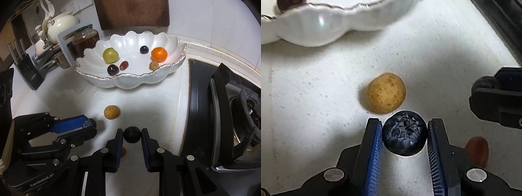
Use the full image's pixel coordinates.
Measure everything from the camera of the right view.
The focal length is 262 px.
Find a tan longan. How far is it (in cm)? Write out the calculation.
Location: (386, 92)
Edge pixels: (367, 103), (404, 84)
Apparent span = sqrt((404 - 367)^2 + (103 - 84)^2) = 42 px
True span ≈ 2.6 cm
Depth = focal length * true span / apparent span = 262 * 2.6 / 42 = 16.2 cm
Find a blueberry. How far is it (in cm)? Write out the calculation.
Location: (404, 138)
Edge pixels: (405, 110), (405, 156)
Apparent span = 156 - 110 = 46 px
True span ≈ 2.2 cm
Depth = focal length * true span / apparent span = 262 * 2.2 / 46 = 12.5 cm
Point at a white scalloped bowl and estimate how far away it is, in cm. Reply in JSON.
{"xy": [340, 26], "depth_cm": 15.8}
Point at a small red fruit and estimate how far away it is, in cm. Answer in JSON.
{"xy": [477, 150], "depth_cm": 15.1}
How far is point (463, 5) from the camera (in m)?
0.269
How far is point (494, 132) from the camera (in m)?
0.174
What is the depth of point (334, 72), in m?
0.194
